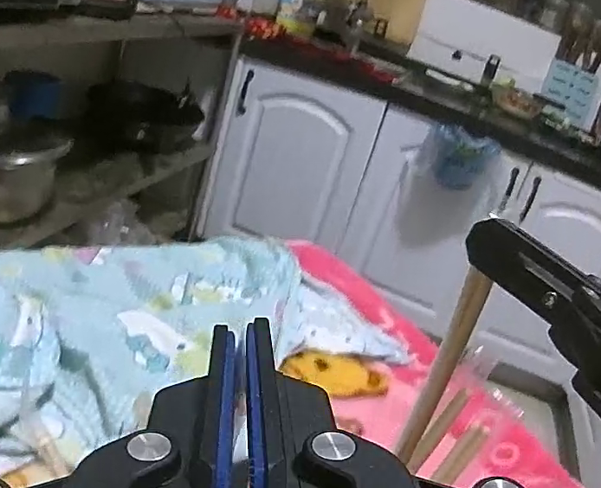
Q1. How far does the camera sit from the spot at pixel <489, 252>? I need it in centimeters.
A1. around 17.9 cm

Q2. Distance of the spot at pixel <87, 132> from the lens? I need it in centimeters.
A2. around 125.8 cm

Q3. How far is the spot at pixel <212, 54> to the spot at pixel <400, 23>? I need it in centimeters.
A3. around 73.5 cm

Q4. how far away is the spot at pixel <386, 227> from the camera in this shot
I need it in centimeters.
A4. around 146.2 cm

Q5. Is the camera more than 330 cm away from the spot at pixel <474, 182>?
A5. no

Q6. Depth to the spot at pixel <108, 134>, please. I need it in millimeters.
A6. around 1251 mm

